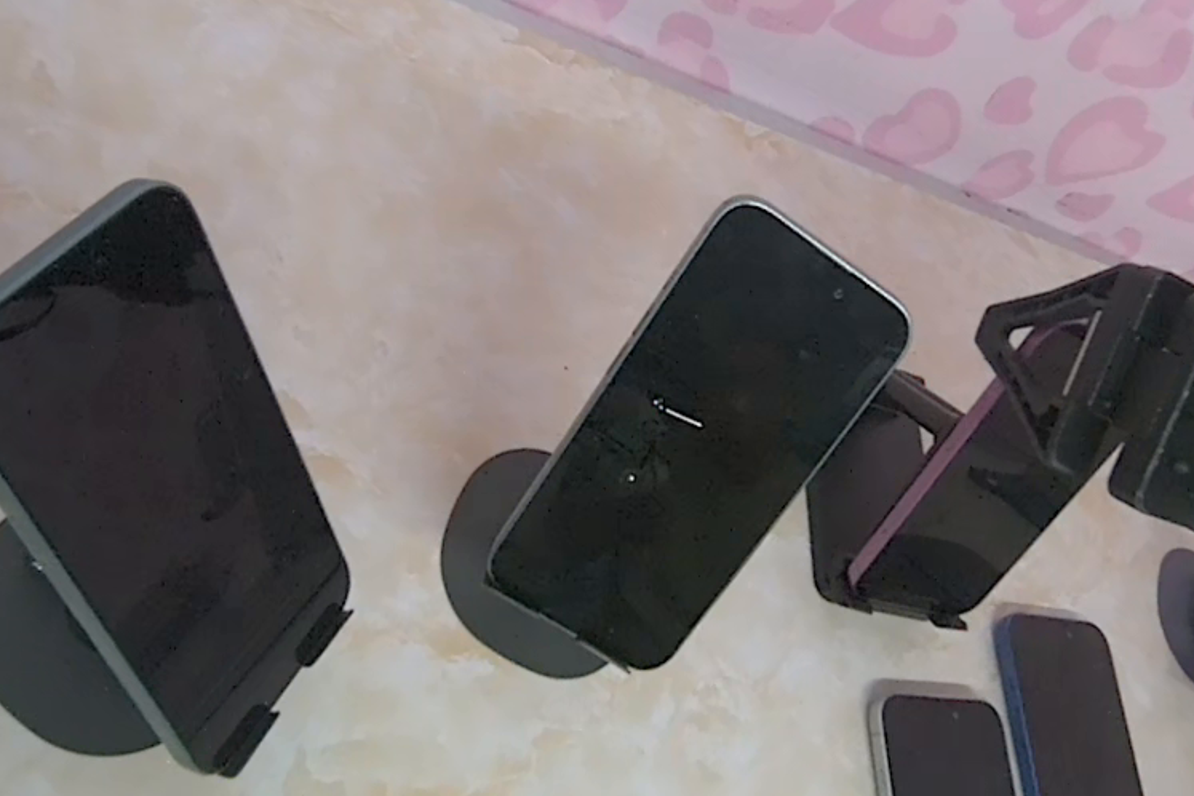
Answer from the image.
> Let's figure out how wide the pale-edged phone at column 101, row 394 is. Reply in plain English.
roughly 71 mm
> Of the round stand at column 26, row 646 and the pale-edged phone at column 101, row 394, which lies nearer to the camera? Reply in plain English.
Looks like the pale-edged phone.
